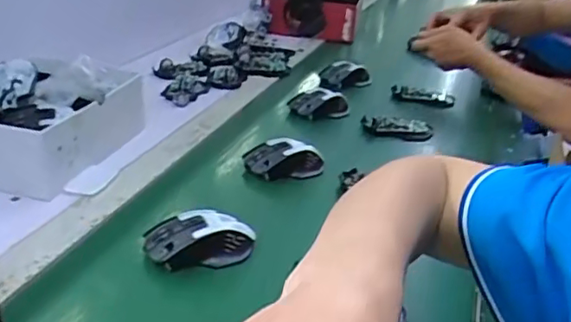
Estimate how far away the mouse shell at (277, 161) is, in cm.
78.5
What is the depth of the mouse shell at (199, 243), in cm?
60.9
